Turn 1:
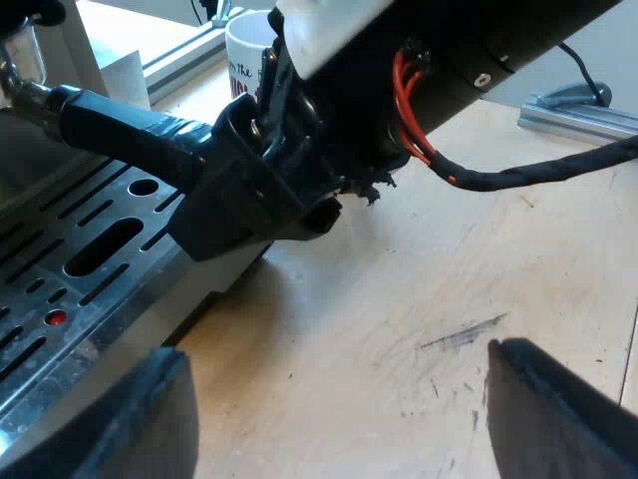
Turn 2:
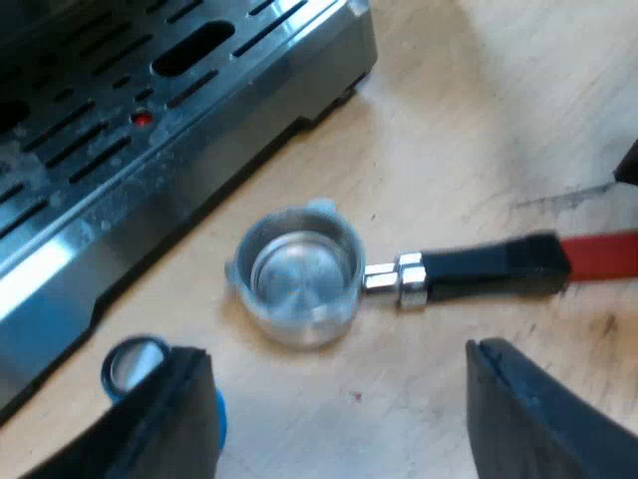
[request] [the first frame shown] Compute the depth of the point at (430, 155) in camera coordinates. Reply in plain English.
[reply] The point at (430, 155) sits 19.3 cm from the camera.
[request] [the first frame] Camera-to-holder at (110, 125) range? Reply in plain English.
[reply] From the lens, the holder at (110, 125) is about 26.4 cm away.
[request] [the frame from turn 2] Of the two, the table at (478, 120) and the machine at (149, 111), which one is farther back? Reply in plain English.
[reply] As for the table at (478, 120) and the machine at (149, 111), the farther away is the table.
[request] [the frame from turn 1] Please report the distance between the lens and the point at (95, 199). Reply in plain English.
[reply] The point at (95, 199) lies at roughly 38.8 cm from the camera.
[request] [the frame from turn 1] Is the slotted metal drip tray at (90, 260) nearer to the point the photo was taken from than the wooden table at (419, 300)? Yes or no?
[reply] Yes
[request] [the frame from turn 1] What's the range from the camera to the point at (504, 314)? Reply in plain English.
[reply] The image puts the point at (504, 314) at a depth of 40.3 cm.
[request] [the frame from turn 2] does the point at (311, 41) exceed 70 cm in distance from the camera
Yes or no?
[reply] No
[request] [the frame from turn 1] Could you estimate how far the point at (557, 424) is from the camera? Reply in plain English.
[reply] From the lens, the point at (557, 424) is about 8.9 cm away.
